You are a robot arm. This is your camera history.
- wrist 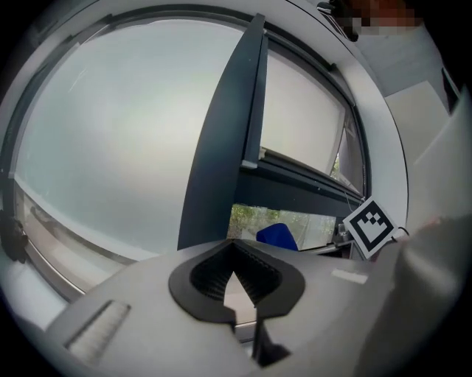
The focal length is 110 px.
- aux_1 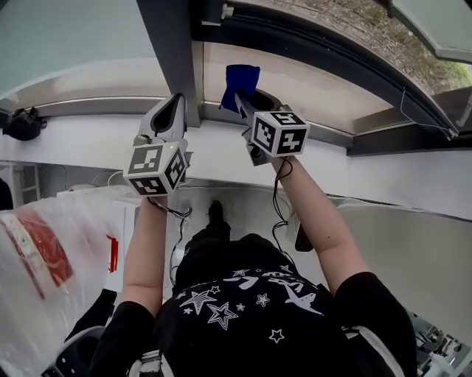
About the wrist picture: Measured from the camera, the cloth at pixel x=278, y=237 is 189 mm away.
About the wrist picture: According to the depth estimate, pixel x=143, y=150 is 218 mm from the camera.
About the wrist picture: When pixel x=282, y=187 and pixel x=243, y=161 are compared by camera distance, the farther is pixel x=282, y=187.
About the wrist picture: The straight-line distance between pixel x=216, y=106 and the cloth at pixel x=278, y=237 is 265 mm.
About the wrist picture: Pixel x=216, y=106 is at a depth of 169 mm.
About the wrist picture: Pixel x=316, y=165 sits 644 mm from the camera.
